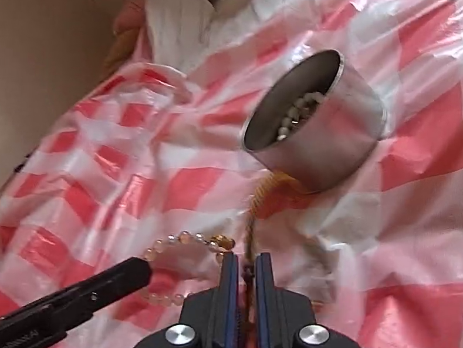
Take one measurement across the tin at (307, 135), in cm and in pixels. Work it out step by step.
Actual span ≈ 8.5 cm
Edges: (279, 172), (358, 73)
Span in pixels = √((358 − 279)² + (172 − 73)²) = 127 px
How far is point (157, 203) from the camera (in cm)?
34.9
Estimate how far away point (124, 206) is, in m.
0.385
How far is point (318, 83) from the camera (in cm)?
28.1
